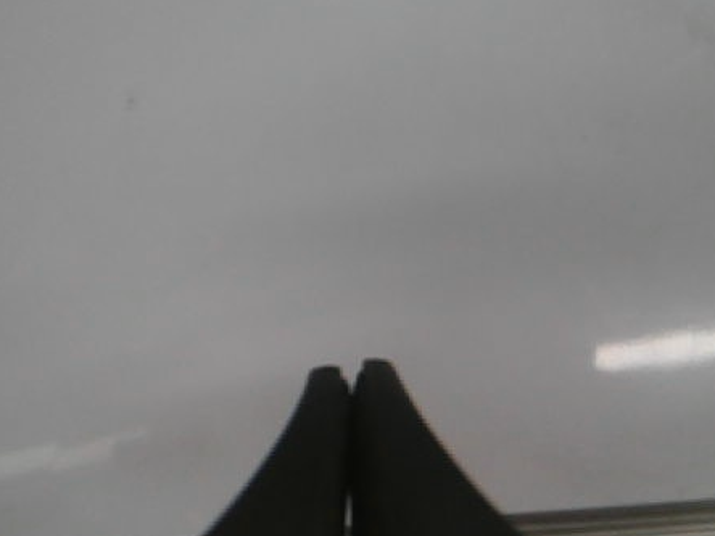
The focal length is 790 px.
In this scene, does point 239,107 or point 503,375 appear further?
point 239,107

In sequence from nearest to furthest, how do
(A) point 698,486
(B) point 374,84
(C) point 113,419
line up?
(A) point 698,486 → (B) point 374,84 → (C) point 113,419

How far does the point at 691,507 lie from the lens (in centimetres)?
22.7

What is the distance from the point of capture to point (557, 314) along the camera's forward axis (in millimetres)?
235

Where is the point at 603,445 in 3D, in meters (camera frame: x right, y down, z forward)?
(0.071, 0.051, 0.232)

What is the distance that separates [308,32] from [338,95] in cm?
2.4

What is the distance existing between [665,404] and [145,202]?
0.175m

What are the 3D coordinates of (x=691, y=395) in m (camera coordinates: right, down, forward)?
(0.094, 0.036, 0.227)

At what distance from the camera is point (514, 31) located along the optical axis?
0.238 m

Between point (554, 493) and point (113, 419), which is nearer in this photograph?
point (554, 493)

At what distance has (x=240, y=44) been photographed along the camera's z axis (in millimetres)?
260

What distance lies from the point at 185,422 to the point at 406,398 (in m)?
0.175

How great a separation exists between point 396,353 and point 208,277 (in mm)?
67

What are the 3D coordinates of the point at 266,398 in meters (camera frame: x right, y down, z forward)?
(-0.029, 0.042, 0.256)

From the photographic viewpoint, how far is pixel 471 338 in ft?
0.791

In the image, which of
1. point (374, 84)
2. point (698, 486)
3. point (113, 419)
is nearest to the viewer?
point (698, 486)

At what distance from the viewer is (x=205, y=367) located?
0.857 feet

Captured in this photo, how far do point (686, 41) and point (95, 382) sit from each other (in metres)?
0.216

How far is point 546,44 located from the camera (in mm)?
235

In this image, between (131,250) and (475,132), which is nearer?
(475,132)

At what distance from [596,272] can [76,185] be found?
0.575ft

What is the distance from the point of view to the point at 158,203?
266 mm

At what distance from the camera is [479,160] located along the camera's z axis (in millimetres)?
240
